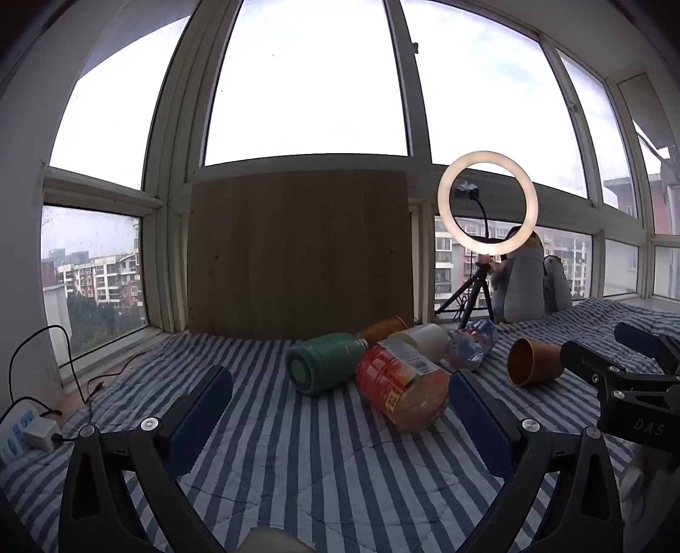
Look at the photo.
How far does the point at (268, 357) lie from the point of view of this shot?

I'd estimate 47.3cm.

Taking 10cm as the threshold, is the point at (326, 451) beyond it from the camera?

yep

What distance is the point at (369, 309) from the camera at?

Maybe 60.1cm.

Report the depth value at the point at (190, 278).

About 58.4cm.

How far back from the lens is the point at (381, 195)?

Depth: 60.0cm.

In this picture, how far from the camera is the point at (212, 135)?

61.4cm, roughly.

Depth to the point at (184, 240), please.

The depth is 64.7cm.

